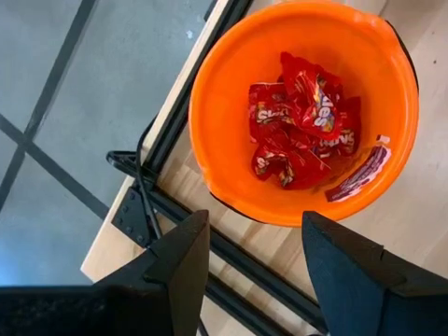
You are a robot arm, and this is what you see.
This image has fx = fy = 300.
lateral correction for the black frame rail at (130, 220) ... left
fingertip distance (the crinkled red candy packet at (304, 118)) (cm) ... 18.1
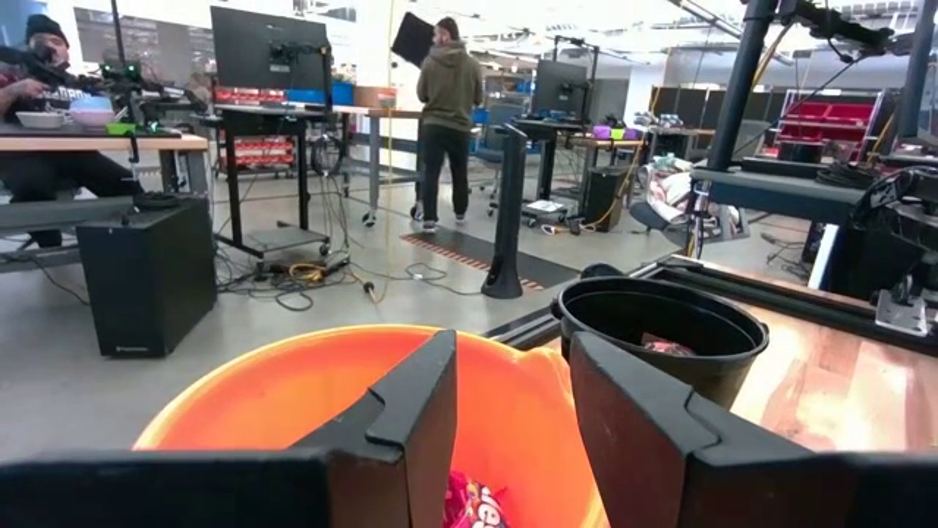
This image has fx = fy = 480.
lateral correction for the black bucket at (626, 308) ... right
fingertip distance (the orange bucket at (271, 395)) (cm) ... 15.3
